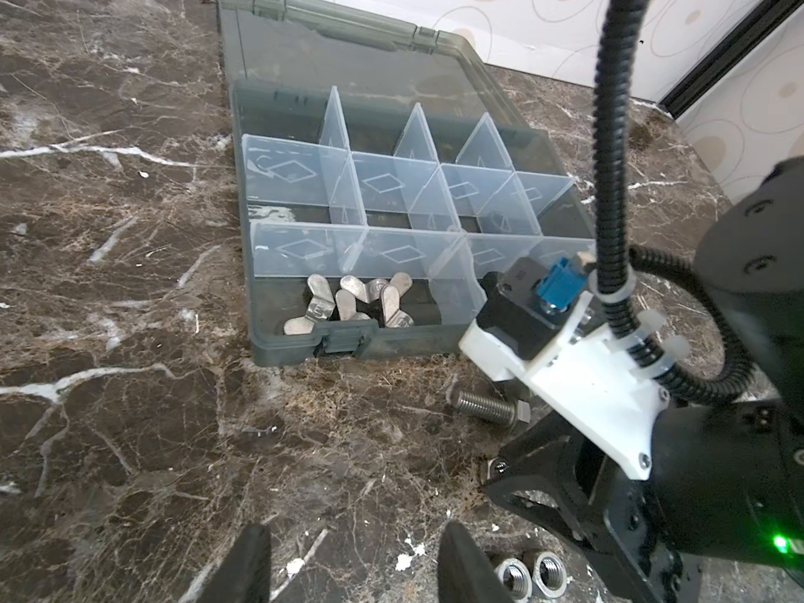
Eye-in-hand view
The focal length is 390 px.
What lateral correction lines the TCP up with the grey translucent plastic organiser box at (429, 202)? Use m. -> right: 0.061 m
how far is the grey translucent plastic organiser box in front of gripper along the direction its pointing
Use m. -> about 0.256 m
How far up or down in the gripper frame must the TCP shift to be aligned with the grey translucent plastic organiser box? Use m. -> up: 0.027 m
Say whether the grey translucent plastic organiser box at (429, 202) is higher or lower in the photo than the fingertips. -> higher
